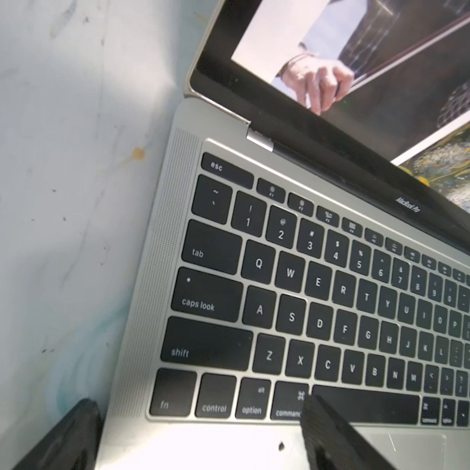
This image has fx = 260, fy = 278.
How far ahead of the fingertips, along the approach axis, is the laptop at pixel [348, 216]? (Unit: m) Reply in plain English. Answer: Approximately 0.076 m.
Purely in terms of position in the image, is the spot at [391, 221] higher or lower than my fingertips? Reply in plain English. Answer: The spot at [391, 221] is higher in the image.
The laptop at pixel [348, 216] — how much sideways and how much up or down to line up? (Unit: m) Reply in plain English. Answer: Roughly 0.082 m right and 0.038 m up.
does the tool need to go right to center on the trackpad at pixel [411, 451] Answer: yes
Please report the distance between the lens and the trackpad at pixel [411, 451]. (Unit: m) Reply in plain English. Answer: It's 0.159 m away.
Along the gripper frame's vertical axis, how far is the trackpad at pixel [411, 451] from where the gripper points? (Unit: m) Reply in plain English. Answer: A correction of 0.084 m down.
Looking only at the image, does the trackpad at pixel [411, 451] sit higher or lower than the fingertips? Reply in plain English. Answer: The trackpad at pixel [411, 451] is lower in the image.
